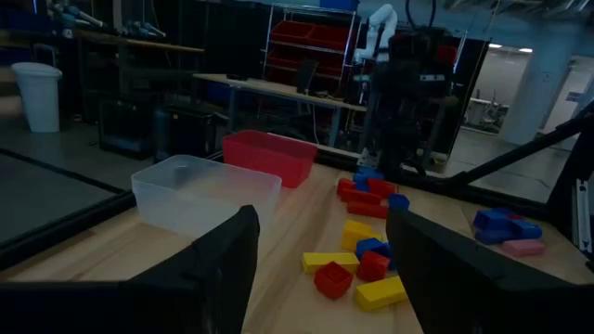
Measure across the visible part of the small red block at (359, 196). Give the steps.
Real size ≈ 7.6 cm
Opposite edges: (343, 195), (381, 198)
Size in the image = √((381 - 343)² + (198 - 195)²) = 38 px
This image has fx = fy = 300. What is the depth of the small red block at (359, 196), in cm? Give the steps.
Distance = focal length · real size / size in the image = 300 · 7.6 / 38 = 60.0 cm
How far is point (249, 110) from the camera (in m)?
3.30
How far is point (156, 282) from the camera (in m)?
0.06
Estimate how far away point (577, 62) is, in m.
3.50
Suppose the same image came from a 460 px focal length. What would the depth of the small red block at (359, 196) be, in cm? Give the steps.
Distance = focal length · real size / size in the image = 460 · 7.6 / 38 = 92.0 cm
